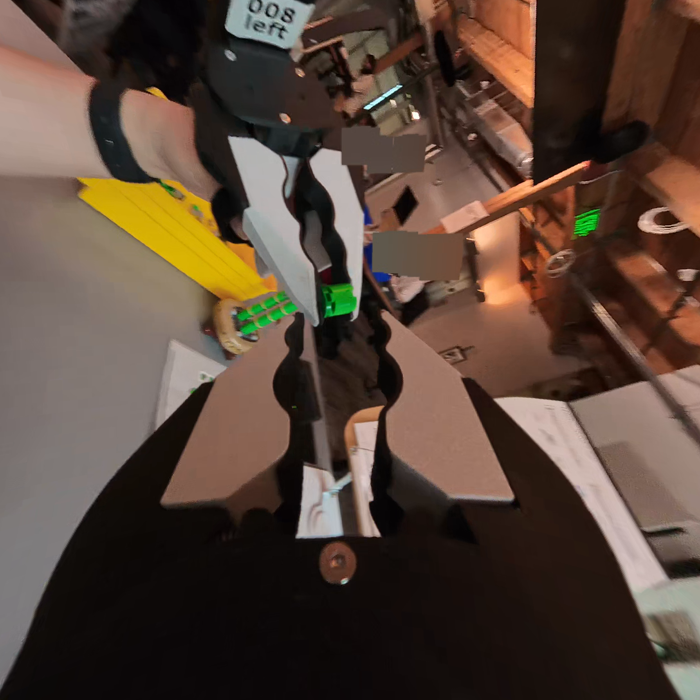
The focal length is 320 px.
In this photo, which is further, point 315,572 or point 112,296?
point 112,296

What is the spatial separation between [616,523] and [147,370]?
70.4 cm

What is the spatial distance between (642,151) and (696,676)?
468.9cm

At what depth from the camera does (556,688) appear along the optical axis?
4.0 cm

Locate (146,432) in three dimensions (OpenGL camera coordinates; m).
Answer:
(-0.237, -0.096, -0.361)

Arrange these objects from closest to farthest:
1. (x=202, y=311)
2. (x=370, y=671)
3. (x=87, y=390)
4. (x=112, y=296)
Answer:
(x=370, y=671)
(x=87, y=390)
(x=112, y=296)
(x=202, y=311)

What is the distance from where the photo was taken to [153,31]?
4.538 ft

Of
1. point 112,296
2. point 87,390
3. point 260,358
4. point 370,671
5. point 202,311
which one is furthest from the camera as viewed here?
point 202,311

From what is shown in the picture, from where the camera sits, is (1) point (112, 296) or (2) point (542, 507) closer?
(2) point (542, 507)

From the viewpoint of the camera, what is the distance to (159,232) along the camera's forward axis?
444 mm

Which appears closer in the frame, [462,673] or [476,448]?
[462,673]

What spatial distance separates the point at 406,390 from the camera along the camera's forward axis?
0.299 ft

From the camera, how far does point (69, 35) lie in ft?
3.398

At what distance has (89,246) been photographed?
380 millimetres

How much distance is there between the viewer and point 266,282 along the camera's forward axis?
0.585 meters

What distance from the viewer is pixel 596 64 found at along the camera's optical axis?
2.429 meters

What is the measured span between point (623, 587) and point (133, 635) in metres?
0.074

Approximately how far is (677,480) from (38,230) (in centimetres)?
501.0

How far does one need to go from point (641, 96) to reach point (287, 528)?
4161 millimetres

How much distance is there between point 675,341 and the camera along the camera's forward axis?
12.898 feet

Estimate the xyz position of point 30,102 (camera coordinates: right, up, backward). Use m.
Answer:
(-0.217, 0.168, -0.204)

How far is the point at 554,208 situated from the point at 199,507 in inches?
233.07

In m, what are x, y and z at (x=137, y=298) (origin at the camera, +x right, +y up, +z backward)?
(-0.289, 0.070, -0.417)
